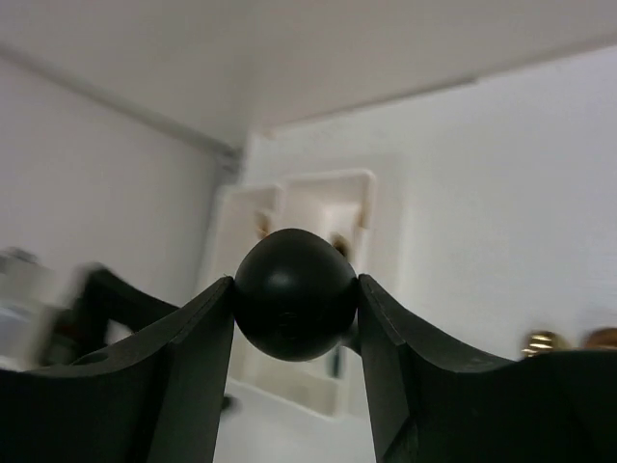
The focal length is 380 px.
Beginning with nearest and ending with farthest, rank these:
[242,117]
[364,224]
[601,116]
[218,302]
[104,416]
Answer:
[104,416] → [218,302] → [601,116] → [364,224] → [242,117]

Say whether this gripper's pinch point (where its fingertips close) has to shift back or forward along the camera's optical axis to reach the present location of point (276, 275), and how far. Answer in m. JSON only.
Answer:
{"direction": "back", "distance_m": 0.025}

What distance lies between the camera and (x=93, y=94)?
626 mm

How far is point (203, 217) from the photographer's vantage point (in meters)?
0.818

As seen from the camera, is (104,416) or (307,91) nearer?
(104,416)

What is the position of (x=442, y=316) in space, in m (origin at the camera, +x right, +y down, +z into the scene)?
(0.149, 0.094, 0.431)

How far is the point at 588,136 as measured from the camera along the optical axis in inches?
14.55

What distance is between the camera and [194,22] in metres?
0.419

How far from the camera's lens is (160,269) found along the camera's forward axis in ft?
2.442

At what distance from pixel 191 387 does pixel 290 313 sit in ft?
0.136

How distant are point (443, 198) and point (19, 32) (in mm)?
573

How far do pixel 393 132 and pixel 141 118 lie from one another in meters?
0.467

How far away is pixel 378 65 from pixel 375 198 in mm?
166

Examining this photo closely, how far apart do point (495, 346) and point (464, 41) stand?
31.6 centimetres

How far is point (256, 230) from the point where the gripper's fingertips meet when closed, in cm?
49.0

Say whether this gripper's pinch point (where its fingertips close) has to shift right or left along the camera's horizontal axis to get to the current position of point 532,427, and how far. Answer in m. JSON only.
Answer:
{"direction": "right", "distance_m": 0.026}

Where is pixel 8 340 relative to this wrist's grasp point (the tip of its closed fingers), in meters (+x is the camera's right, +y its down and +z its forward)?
(-0.163, 0.039, 0.060)

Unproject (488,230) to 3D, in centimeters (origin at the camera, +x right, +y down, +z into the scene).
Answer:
(19.5, -0.5, 41.7)

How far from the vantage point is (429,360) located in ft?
0.220

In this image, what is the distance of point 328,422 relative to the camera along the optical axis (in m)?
0.501

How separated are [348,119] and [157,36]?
290 mm

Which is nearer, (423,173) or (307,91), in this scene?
(423,173)

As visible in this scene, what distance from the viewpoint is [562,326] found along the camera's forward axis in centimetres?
35.0

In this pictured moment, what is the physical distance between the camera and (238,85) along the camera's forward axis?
0.542 m

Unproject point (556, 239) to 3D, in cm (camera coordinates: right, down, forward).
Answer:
(24.1, 0.5, 36.9)

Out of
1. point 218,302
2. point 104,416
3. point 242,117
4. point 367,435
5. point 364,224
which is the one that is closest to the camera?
point 104,416

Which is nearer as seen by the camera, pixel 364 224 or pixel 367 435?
pixel 367 435
